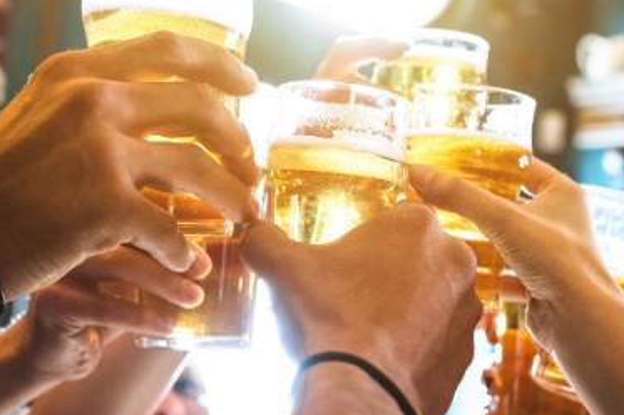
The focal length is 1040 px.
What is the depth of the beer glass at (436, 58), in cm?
137.8
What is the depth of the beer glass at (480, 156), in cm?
120.7
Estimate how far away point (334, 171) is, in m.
1.089
